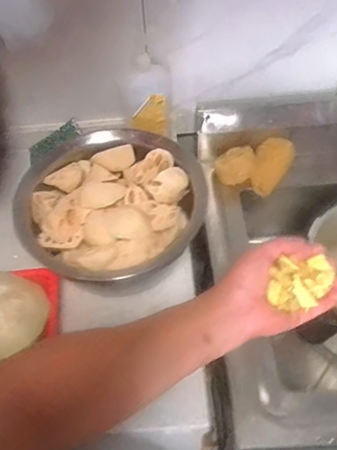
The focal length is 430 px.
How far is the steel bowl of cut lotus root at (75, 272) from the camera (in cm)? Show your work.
Edges: (13, 204), (207, 204)
True size ≈ 31.9 cm
Apparent size = 207 − 13 = 194 px
Distance = focal length × true size ÷ apparent size = 430 × 31.9 ÷ 194 = 70.7 cm
